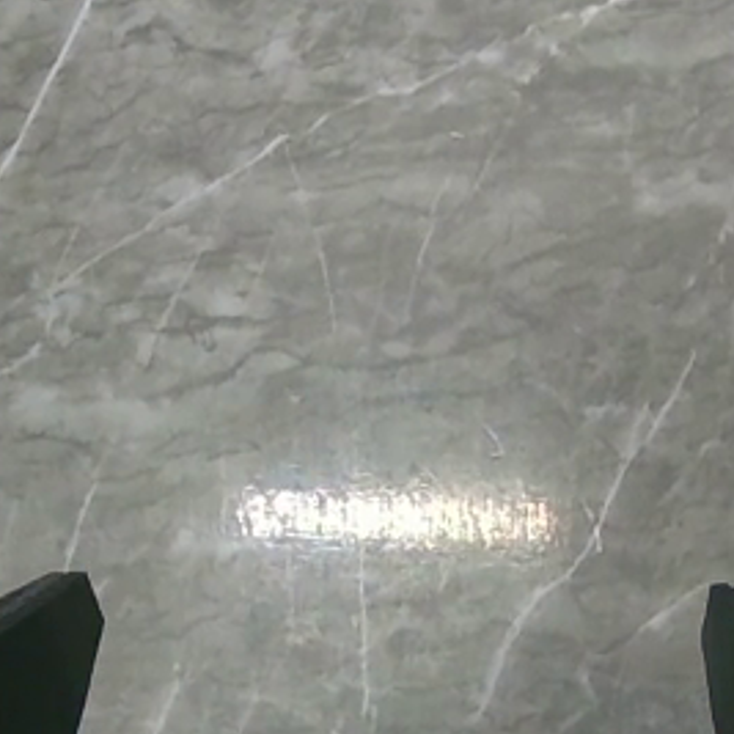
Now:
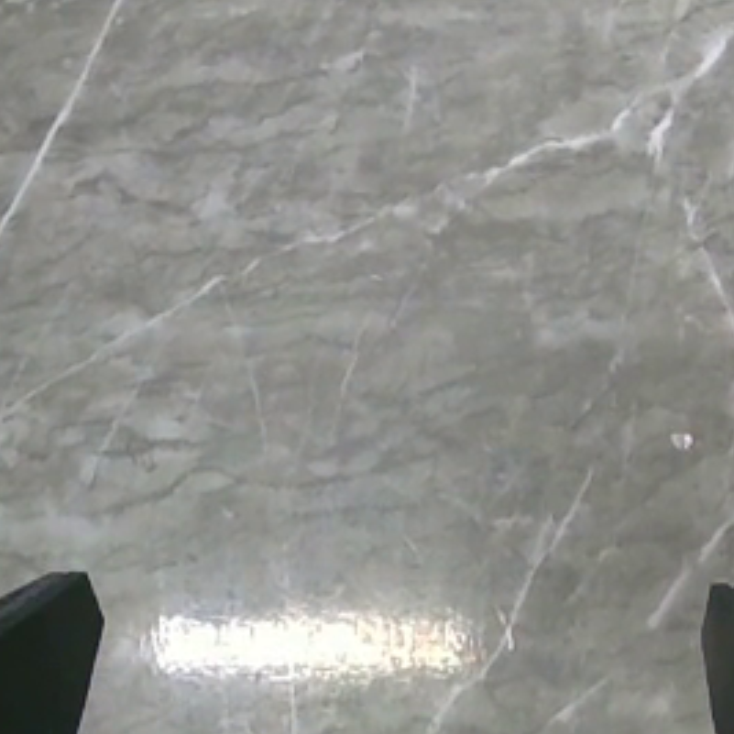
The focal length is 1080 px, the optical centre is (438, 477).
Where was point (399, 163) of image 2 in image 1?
[484, 2]
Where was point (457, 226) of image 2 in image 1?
[549, 75]
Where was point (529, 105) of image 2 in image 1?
out of view
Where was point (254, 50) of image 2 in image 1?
out of view
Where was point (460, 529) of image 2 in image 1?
[546, 417]
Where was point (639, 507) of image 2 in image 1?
out of view
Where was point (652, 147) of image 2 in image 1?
out of view
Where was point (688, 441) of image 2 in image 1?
out of view
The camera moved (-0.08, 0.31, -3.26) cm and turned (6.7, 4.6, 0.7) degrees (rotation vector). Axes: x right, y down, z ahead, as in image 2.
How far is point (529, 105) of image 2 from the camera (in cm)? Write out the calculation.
Match in image 1: out of view, so can't triangulate
Depth ≈ 40.9 cm
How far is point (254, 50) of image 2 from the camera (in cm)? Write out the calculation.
Match in image 1: out of view, so can't triangulate
Depth ≈ 41.4 cm
